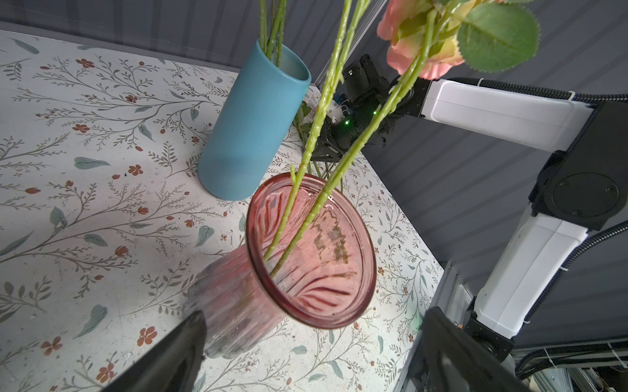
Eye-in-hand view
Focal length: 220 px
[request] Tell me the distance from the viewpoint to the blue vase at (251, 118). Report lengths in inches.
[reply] 10.2in
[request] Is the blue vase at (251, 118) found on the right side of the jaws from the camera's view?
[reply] No
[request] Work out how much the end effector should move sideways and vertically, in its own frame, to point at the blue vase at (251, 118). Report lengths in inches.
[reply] Left: 2.9in / up: 1.9in
